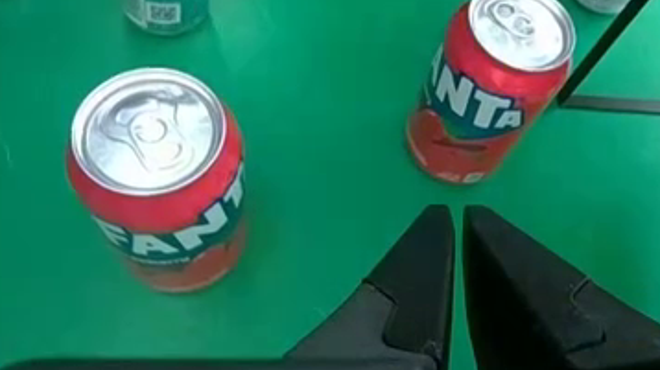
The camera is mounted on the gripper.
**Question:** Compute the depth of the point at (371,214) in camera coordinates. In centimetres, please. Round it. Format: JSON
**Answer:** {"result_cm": 36}

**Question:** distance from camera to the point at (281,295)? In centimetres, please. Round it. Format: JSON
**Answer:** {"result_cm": 33}

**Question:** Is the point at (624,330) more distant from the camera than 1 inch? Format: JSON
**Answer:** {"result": true}

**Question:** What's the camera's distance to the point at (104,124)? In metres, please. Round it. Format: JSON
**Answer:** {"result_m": 0.23}

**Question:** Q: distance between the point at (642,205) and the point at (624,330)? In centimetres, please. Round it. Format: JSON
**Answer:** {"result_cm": 36}

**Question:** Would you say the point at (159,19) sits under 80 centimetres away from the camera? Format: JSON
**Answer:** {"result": true}

